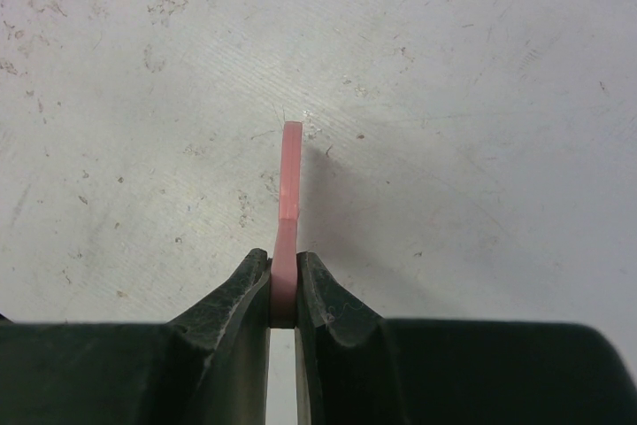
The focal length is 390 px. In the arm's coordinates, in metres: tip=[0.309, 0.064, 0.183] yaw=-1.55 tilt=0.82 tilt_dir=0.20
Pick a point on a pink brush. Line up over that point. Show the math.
Pink brush: at (283, 283)
Where the gripper would land: (282, 258)
Gap right in the picture: about 0.005 m
Gap up in the picture: about -0.003 m
Picture right, in the arm's axes = (cos(yaw), sin(yaw)) = (cos(-1.55), sin(-1.55)) = (0.021, -1.000)
Picture up, in the arm's axes = (-sin(yaw), cos(yaw)) = (1.000, 0.021)
Move = gap right * picture right + gap up * picture up = 0.005 * (0.021, -1.000) + (-0.003) * (1.000, 0.021) = (-0.003, -0.005) m
Goal = tip + move = (0.309, 0.064) + (-0.003, -0.005) = (0.306, 0.059) m
Length of the move = sqrt((-0.003)^2 + (-0.005)^2) = 0.006 m
Lined up before moving (within 0.02 m)? 0.006 < 0.02, so yes
